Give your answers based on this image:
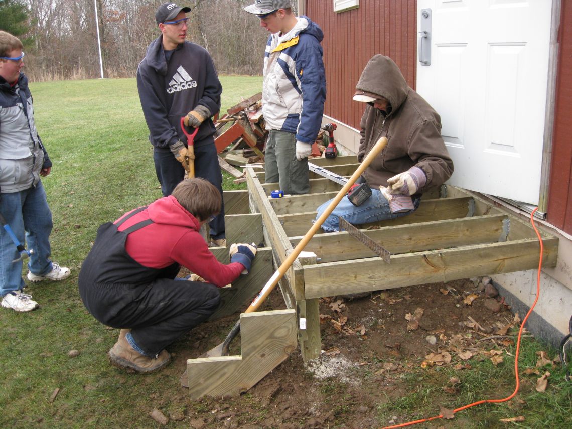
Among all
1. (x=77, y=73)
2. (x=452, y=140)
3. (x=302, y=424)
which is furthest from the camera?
(x=77, y=73)

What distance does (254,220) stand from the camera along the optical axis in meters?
4.74

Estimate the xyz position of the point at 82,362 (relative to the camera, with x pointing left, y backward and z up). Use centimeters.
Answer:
(145, -370, -106)

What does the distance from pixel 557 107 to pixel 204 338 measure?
2.87 meters

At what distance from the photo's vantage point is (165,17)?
15.4ft

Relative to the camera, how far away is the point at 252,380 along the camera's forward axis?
10.7 feet

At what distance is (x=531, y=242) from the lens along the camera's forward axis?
335 centimetres

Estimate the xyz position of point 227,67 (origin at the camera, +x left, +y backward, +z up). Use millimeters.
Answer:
(3783, -33562, 9481)

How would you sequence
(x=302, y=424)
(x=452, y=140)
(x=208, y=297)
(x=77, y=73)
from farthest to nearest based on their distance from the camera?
(x=77, y=73), (x=452, y=140), (x=208, y=297), (x=302, y=424)

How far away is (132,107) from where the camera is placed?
19625mm

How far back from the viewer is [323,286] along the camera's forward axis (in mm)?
3252

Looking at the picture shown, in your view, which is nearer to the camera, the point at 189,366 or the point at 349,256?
the point at 189,366

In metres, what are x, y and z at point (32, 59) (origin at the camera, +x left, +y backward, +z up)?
(16.47, -33.69, 10.04)

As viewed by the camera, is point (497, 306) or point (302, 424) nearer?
point (302, 424)

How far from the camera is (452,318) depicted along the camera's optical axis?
3924mm

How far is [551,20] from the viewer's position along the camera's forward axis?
10.4ft

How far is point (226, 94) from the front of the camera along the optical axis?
20.4 metres

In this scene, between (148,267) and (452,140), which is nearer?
(148,267)

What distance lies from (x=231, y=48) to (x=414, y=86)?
29655 mm

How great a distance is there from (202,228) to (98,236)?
2.02 m

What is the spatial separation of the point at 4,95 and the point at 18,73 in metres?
0.22

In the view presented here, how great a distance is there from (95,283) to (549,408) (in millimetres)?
2778

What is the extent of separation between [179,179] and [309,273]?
257 centimetres
